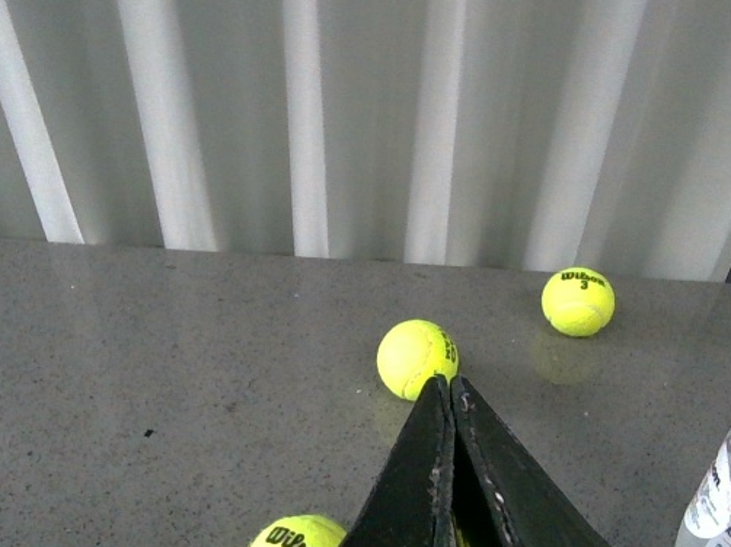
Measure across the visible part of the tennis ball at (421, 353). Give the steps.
True size ≈ 6.6 cm
Opposite edges: (379, 377), (450, 337)
Size in pixels = √((450 − 379)² + (377 − 337)²) = 81 px
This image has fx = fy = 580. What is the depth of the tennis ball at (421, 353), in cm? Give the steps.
Depth = focal length × true size / size in pixels = 580 × 6.6 / 81 = 47.3 cm
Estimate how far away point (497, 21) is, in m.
0.54
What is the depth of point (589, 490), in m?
0.42
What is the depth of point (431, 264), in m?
0.69
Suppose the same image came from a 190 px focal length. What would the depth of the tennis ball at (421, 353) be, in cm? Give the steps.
Depth = focal length × true size / size in pixels = 190 × 6.6 / 81 = 15.5 cm
